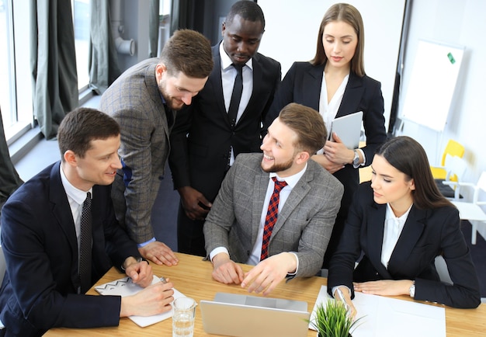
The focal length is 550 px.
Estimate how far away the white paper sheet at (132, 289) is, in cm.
220.1
